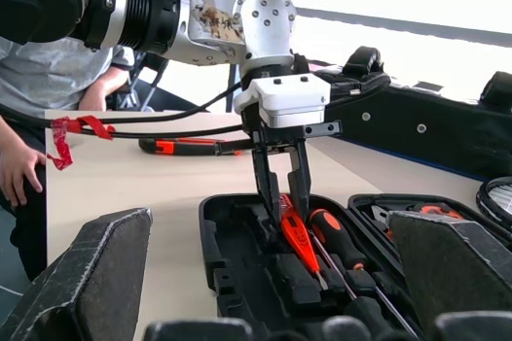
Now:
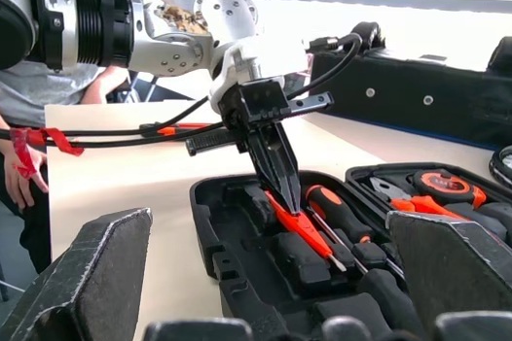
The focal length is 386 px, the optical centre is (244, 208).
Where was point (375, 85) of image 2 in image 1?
[370, 109]
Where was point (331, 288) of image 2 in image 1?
[320, 310]
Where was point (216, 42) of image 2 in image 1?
moved
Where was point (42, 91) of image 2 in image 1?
[41, 90]
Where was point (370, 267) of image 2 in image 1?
[358, 294]
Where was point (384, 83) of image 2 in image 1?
[380, 108]
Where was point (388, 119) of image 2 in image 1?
[383, 144]
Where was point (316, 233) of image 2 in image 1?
[314, 256]
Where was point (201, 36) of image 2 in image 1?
moved
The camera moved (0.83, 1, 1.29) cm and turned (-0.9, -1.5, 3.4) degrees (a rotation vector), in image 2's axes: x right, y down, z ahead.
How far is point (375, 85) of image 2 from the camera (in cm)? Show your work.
Match in image 1: (370, 109)
Lens distortion: small
With the camera's turn undone = (370, 109) rotated by (0.9, 1.5, -3.4) degrees = (375, 94)
Shift in y = 94 - 85 = 9 px, too small to triangulate
Estimated depth: about 56.0 cm
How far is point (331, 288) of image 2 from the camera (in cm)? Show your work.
Match in image 1: (320, 310)
Lens distortion: small
With the camera's turn undone = (320, 310) rotated by (0.9, 1.5, -3.4) degrees = (336, 299)
Shift in y = 299 - 288 = 11 px
Pixels from centre = 299 - 208 = 91 px
Depth = (focal length * move down - pixels from centre * move ahead) / shift = (386 * 1 - 91 * 1.29) / 11 = (386 - 117.39) / 11 = 268.61 / 11 = 24.4 cm
